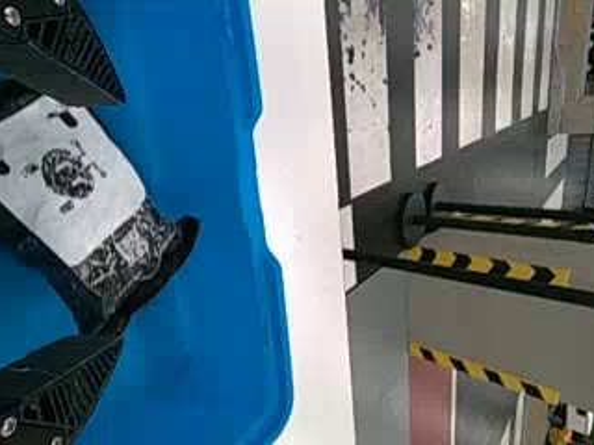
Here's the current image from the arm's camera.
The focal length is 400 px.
(1) Is it the spot at 93,62 or the spot at 440,128 that's closer to the camera?
Solution: The spot at 93,62.
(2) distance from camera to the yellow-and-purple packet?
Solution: Yellow-and-purple packet not visible.
(3) Need depth of the black labelled packet seen at 17,227 from the camera.
Solution: 0.5 ft.
